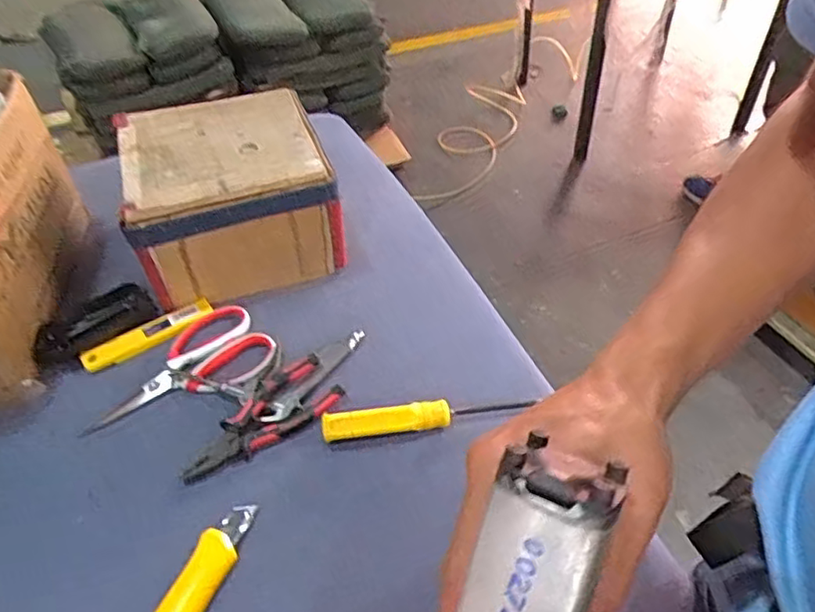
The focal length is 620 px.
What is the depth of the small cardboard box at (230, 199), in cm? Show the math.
Edge pixels: (118, 215), (336, 177)
True span across the view ≈ 25.8 cm
Span in the image = √((336 - 118)² + (215 - 177)²) = 221 px
Depth = focal length · true span / span in the image = 620 · 25.8 / 221 = 72.4 cm
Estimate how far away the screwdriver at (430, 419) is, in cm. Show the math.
Edge pixels: (321, 429), (540, 400)
True span across the view ≈ 19.9 cm
Span in the image = √((540 - 321)² + (429 - 400)²) = 221 px
Depth = focal length · true span / span in the image = 620 · 19.9 / 221 = 55.8 cm
